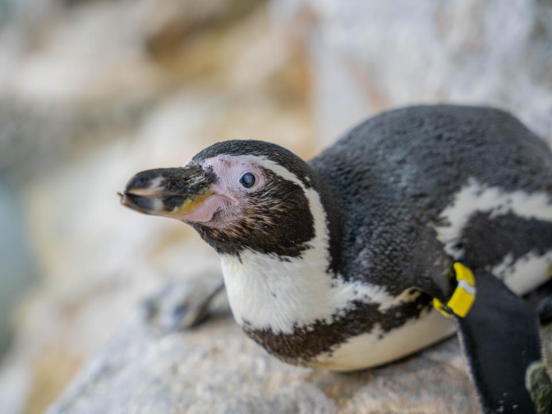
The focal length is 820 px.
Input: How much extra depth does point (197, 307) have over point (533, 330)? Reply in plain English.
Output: Something like 16.2 cm.
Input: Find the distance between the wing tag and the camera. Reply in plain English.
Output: Somewhere near 52.4 cm.
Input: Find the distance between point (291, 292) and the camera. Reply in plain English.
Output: I'd say 50.8 cm.
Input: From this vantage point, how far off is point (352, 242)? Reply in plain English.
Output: About 52.7 cm.
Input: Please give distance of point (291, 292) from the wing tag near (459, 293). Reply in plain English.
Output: approx 10.9 cm
